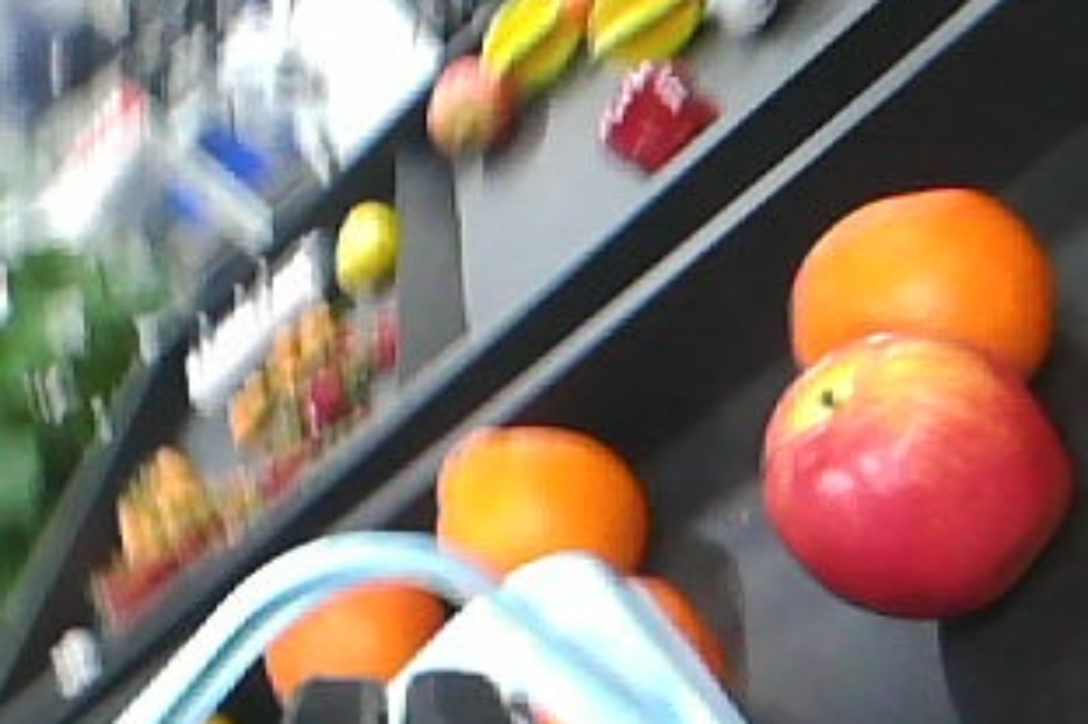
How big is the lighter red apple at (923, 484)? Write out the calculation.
Physical size ≈ 9.7 cm
Opposite edges: (809, 369), (1019, 580)
Size in the image = √((1019 − 809)² + (580 − 369)²) = 298 px
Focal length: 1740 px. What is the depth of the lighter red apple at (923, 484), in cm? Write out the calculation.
Distance = focal length × physical size / size in the image = 1740 × 9.7 / 298 = 56.6 cm
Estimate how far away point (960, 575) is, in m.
0.56
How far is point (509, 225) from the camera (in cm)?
136.3
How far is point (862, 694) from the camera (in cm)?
60.9
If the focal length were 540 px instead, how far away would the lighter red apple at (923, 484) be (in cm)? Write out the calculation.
Distance = focal length × physical size / size in the image = 540 × 9.7 / 298 = 17.6 cm
